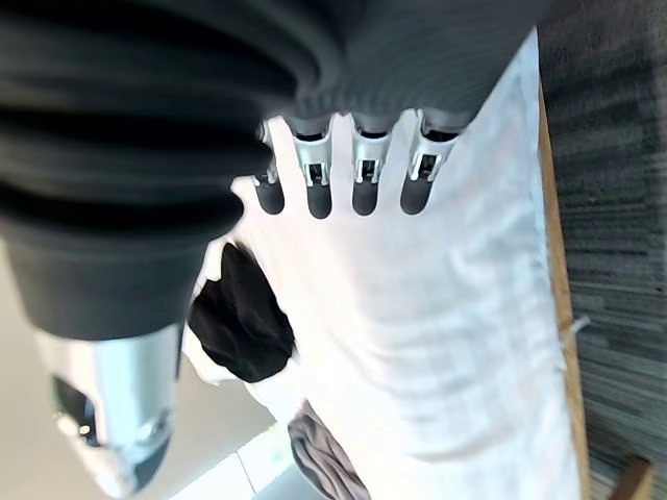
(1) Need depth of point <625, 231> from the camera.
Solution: The camera is 617 millimetres from point <625, 231>.
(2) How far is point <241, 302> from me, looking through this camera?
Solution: About 518 millimetres.
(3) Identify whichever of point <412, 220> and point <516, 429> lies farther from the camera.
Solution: My answer is point <516, 429>.
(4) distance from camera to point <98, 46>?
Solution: Its depth is about 42 millimetres.
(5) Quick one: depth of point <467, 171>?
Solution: Approximately 310 millimetres.
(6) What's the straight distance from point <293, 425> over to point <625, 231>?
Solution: It comes to 744 millimetres.
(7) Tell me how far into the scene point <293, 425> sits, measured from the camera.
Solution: I'd estimate 675 millimetres.
